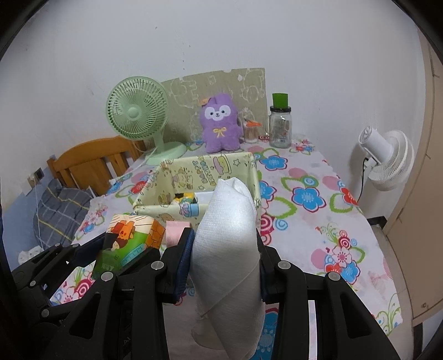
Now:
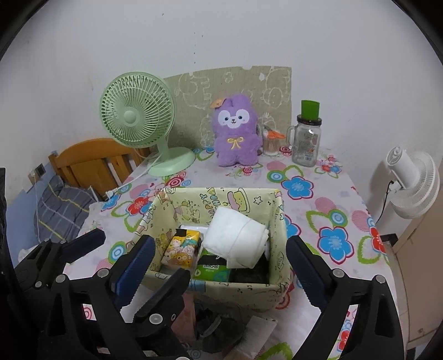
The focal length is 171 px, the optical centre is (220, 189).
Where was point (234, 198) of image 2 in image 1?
[218, 162]
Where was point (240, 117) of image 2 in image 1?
[223, 111]
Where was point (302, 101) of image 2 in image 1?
[273, 94]
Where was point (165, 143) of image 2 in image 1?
[161, 137]
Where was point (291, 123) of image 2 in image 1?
[267, 114]
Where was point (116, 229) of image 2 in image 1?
[121, 205]
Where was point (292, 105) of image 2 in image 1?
[267, 100]
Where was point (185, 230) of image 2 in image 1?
[182, 194]
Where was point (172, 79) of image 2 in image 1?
[165, 83]
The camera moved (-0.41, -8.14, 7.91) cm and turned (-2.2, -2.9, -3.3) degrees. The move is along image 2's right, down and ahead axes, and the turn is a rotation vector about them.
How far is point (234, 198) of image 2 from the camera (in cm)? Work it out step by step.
Match in image 1: (218, 162)
Lens distortion: small
With the camera's turn undone = (218, 162) rotated by (2.2, 2.9, 3.3) degrees = (228, 155)
Parallax in y = 155 - 198 = -43 px
Pixels from centre = 155 - 189 = -34 px
Depth = (focal length × move down - pixels from centre × move ahead) / parallax = (171 × (-8.14) - (-34) × 7.91) / (-43) = (-1391.94 - (-268.94)) / (-43) = -1123 / (-43) = 26.1 cm
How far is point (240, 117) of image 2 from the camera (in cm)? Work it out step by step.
Match in image 1: (223, 111)
Lens distortion: too large to triangulate
Estimated depth ≈ 44.9 cm
